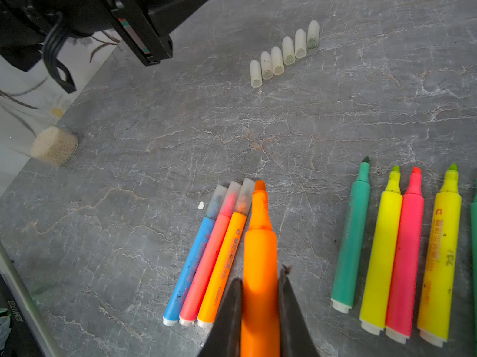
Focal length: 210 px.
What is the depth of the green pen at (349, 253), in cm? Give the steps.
Physical size ~ 12.0 cm
Edge pixels: (340, 311), (364, 159)
Apparent size = sqrt((364 - 340)**2 + (311 - 159)**2) = 154 px
Depth = focal length * physical size / apparent size = 210 * 12.0 / 154 = 16.4 cm
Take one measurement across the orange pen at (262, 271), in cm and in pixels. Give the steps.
Physical size ~ 1.4 cm
Edge pixels: (243, 271), (277, 271)
Apparent size = 277 - 243 = 34 px
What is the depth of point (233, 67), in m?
0.320
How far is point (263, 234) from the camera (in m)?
0.091
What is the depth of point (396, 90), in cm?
21.5
